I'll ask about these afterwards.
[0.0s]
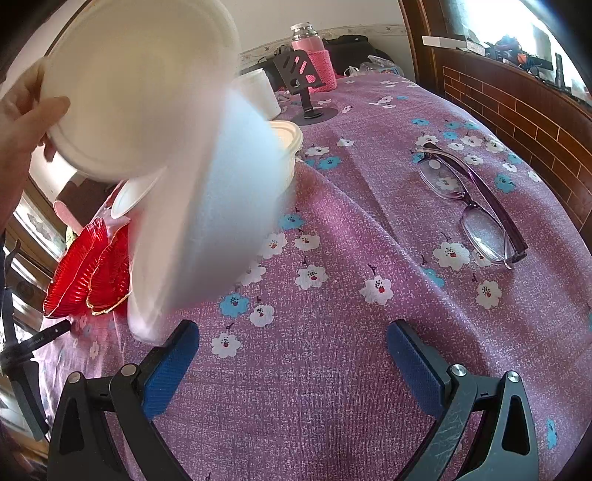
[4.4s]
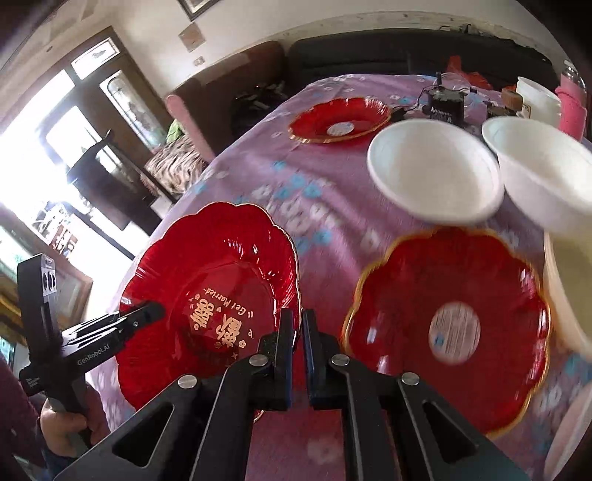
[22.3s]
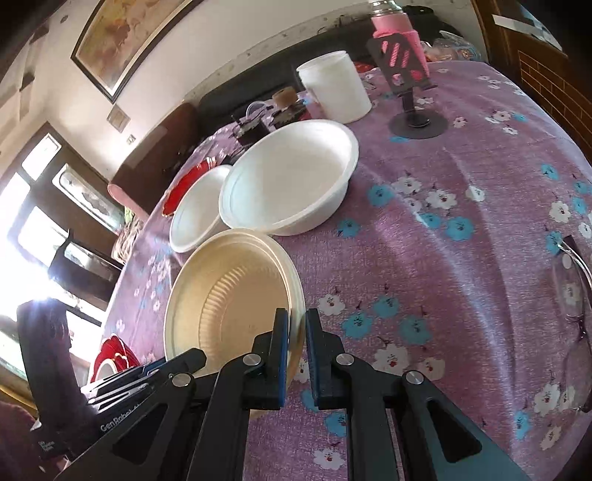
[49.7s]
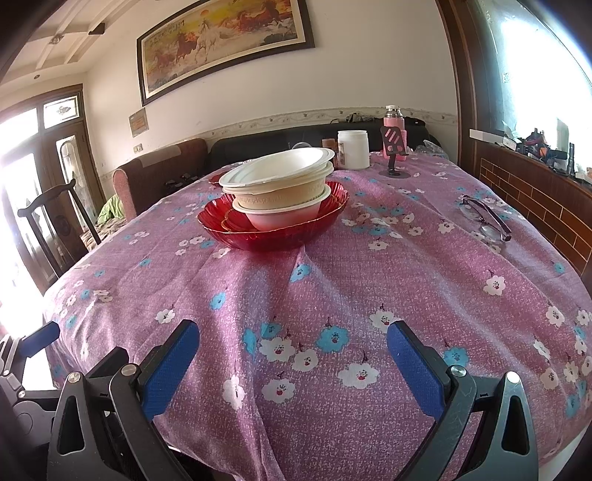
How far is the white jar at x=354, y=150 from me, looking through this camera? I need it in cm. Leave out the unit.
54.0

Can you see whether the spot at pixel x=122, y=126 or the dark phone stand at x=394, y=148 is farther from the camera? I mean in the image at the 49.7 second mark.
spot at pixel x=122, y=126

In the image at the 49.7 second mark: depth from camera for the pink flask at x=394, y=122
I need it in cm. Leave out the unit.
55.9

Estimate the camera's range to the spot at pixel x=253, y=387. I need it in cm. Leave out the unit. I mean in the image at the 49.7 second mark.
11.3

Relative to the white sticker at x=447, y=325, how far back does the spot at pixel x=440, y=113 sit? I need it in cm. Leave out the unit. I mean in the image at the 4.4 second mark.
9.5

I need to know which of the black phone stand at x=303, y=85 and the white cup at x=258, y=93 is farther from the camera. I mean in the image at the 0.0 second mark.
white cup

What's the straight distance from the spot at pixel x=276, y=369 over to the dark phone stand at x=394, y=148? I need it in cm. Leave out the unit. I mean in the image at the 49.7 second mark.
54.1

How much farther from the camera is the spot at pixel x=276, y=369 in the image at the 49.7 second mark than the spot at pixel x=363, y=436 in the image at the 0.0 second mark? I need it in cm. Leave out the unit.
5.7

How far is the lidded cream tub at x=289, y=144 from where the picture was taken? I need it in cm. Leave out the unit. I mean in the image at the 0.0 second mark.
17.8

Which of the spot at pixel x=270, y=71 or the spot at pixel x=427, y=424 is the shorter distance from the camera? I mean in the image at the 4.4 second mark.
spot at pixel x=427, y=424

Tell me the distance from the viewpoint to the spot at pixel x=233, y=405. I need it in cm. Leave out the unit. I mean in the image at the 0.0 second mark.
11.0

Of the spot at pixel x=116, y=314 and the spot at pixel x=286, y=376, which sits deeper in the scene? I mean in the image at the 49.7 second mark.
spot at pixel x=116, y=314

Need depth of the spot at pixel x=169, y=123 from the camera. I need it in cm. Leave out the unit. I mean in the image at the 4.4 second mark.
250.3

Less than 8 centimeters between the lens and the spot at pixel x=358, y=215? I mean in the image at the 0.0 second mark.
Nope.

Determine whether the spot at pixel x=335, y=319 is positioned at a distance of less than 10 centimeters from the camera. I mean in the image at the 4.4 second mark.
Nope.

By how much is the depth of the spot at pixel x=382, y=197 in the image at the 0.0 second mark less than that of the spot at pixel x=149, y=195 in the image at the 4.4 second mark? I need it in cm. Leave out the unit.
221.7

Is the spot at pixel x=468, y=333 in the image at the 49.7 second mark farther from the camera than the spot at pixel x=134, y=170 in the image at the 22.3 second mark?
Nope.

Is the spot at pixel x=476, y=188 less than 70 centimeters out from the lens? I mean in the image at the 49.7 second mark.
Yep.

